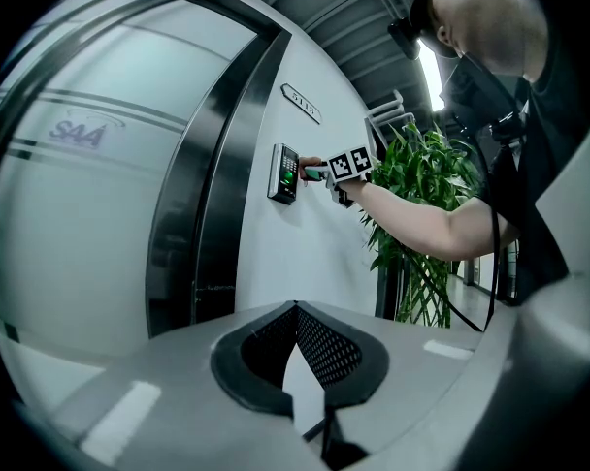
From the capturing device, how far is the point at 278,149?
40.8 centimetres

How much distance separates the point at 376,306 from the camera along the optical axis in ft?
3.44

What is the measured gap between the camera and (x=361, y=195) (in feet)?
1.11

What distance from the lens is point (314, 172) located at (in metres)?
0.41

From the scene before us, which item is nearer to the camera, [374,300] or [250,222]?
[250,222]

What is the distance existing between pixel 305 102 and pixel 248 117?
430 millimetres

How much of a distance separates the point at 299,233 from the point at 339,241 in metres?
0.24

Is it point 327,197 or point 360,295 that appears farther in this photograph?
point 360,295

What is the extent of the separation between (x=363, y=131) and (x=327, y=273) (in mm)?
1370

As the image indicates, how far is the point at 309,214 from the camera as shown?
51.4 cm

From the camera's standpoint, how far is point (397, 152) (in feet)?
1.85

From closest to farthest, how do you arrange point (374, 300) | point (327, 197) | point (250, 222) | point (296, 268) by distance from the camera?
point (250, 222), point (296, 268), point (327, 197), point (374, 300)

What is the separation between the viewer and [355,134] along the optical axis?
959 mm

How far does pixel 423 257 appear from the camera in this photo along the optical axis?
0.53 metres

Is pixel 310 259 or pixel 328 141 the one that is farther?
pixel 328 141

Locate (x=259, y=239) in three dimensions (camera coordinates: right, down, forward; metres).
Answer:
(-0.093, 0.012, 0.378)

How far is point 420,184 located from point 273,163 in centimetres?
59.8

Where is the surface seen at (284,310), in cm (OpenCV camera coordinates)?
(-0.7, 5.2, 9.6)

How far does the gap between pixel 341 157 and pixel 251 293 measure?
39.1 cm

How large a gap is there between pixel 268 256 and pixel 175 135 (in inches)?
16.38

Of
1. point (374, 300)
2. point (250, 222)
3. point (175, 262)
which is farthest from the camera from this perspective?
point (374, 300)

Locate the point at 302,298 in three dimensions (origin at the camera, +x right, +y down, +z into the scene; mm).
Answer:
(24, 207, 461)

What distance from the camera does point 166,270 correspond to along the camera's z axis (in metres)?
0.24
